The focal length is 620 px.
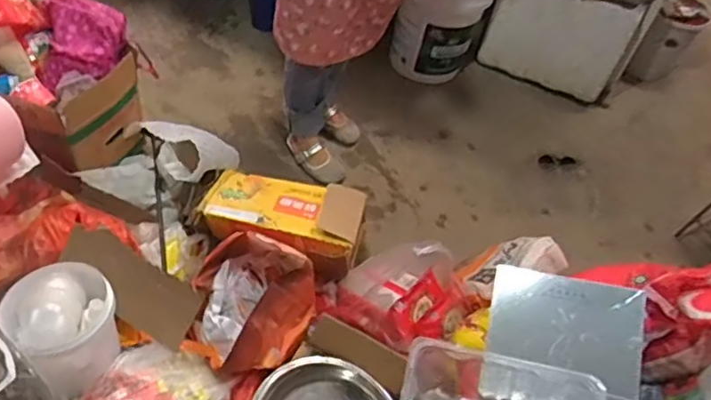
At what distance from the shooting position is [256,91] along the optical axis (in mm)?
1987

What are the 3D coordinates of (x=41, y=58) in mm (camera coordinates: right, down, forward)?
(-820, -371, 1517)

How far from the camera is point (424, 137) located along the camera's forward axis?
2.003 meters

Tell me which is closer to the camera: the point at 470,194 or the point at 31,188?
the point at 31,188

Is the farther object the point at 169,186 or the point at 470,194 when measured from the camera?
the point at 470,194

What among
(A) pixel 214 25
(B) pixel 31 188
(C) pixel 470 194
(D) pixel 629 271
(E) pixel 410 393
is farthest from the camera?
(A) pixel 214 25

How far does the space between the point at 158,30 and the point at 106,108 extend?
634mm

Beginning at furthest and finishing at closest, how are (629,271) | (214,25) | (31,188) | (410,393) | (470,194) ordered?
(214,25)
(470,194)
(31,188)
(629,271)
(410,393)

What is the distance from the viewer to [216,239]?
149.0 centimetres

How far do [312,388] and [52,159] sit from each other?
82.5 cm

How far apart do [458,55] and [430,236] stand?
0.597m

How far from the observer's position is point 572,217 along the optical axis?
1.971m

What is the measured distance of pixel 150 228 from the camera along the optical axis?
1.459 m

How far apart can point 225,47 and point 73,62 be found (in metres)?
0.659

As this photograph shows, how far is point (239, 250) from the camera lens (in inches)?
51.67

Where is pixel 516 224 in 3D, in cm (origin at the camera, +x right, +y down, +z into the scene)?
(45.7, 6.9, 189.8)

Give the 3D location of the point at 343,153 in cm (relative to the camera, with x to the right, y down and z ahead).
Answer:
(-4.3, -13.9, 183.4)

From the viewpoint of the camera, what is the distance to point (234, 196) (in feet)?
4.732

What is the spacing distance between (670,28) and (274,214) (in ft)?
4.869

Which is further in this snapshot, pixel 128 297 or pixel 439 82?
pixel 439 82

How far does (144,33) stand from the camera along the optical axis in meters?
2.018

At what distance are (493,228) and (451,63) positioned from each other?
0.532 meters

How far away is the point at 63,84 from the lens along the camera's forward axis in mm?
1471
